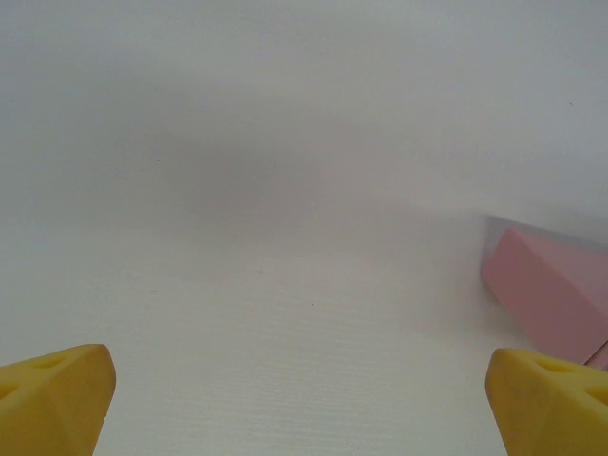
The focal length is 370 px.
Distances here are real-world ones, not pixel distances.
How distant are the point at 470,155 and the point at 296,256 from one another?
16.9 cm

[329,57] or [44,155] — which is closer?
[44,155]

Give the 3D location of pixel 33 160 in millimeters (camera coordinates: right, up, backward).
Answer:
(-160, 41, -221)

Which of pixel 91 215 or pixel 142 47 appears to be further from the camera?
pixel 142 47

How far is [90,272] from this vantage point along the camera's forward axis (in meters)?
0.215

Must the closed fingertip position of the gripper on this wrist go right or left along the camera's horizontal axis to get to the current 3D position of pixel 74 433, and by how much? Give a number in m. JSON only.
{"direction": "left", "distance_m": 0.050}

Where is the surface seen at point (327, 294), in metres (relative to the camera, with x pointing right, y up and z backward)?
(0.018, -0.043, -0.246)

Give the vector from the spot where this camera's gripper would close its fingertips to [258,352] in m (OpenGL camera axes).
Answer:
(-0.028, -0.042, -0.134)

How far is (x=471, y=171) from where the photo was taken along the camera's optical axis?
0.297 metres

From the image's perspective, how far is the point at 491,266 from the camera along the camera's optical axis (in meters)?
0.269

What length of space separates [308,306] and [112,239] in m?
0.127

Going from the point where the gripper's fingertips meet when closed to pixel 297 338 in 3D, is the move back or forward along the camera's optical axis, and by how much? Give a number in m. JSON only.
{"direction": "forward", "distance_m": 0.142}

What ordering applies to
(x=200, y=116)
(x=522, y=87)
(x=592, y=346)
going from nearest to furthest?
(x=592, y=346), (x=200, y=116), (x=522, y=87)

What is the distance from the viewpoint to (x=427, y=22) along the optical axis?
0.322 meters

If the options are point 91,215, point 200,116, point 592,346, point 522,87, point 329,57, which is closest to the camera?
point 592,346

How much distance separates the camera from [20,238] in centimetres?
21.0

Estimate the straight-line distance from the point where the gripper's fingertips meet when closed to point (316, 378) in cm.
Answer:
15.1

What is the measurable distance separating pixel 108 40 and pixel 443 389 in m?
0.326

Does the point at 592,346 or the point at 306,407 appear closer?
the point at 592,346

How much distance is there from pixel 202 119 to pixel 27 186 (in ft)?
0.369

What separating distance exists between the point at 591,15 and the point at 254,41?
1.166 ft

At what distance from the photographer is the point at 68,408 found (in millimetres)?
77

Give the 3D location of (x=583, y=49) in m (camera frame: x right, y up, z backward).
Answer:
(0.279, 0.175, -0.363)

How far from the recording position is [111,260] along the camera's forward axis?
0.219 meters

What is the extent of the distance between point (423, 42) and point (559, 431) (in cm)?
31.9

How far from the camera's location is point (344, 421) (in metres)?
0.229

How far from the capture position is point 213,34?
0.268 meters
